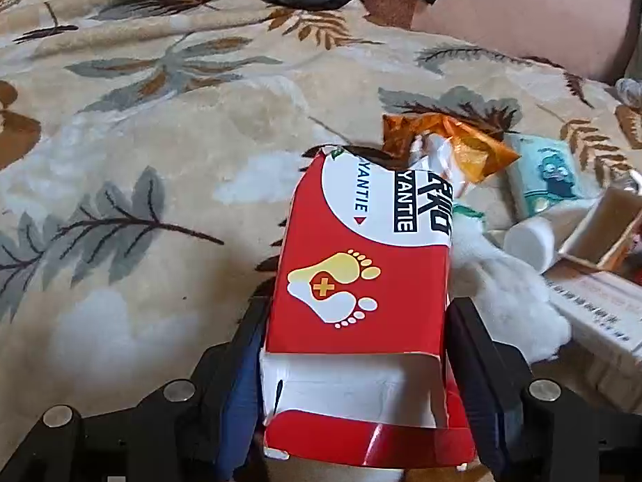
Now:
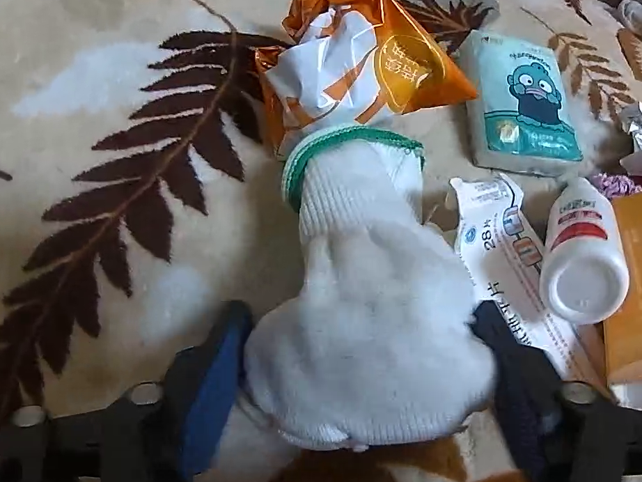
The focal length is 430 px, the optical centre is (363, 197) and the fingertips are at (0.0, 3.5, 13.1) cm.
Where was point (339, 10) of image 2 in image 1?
[423, 135]
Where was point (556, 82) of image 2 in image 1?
[570, 166]
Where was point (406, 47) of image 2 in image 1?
[469, 143]
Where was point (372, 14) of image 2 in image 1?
[444, 132]
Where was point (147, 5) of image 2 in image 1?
[285, 124]
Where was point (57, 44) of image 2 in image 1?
[235, 151]
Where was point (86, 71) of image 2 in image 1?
[260, 171]
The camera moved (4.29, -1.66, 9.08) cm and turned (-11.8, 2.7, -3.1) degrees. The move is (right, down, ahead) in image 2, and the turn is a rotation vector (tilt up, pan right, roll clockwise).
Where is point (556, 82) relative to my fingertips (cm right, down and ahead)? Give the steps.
In image 1: (570, 166)
Lens distortion: too large to triangulate
Depth: about 20.4 cm
Right of the camera: about 10.2 cm
Down from the camera: about -6.0 cm
From the fingertips = (right, down, depth) - fingertips = (10.2, -6.0, 20.4) - (0.0, 3.5, 13.1) = (10.2, -9.5, 7.3) cm
Between the fingers? no
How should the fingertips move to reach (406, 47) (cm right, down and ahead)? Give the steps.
In image 1: (469, 143)
Lens distortion: too large to triangulate
Depth: about 13.9 cm
Right of the camera: about 1.5 cm
Down from the camera: about -5.1 cm
From the fingertips = (right, down, depth) - fingertips = (1.5, -5.1, 13.9) - (0.0, 3.5, 13.1) = (1.5, -8.6, 0.8) cm
Between the fingers? no
